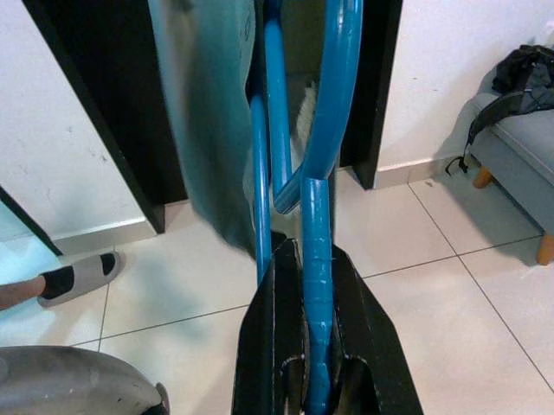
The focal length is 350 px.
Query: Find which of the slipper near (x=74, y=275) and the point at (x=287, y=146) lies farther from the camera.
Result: slipper near (x=74, y=275)
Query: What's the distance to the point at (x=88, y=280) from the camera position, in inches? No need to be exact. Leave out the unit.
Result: 42
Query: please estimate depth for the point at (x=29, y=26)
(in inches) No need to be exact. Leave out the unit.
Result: 29
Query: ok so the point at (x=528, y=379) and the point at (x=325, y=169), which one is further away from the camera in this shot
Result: point at (x=528, y=379)
